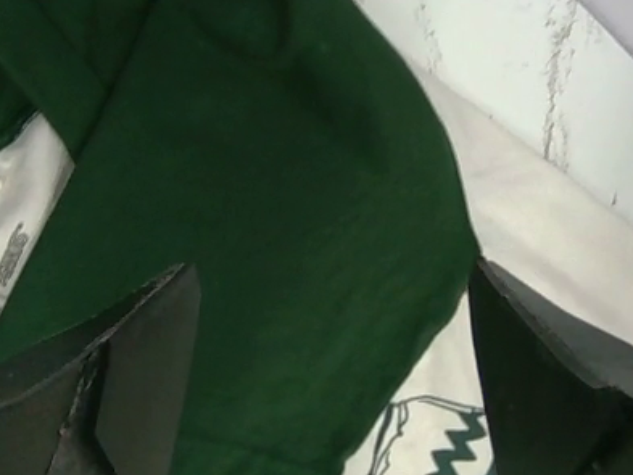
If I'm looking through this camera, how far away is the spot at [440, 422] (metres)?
0.369 m
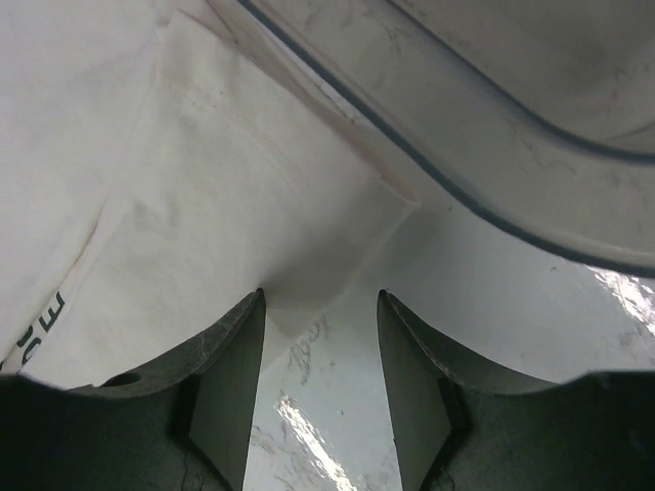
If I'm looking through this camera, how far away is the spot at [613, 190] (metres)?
0.120 m
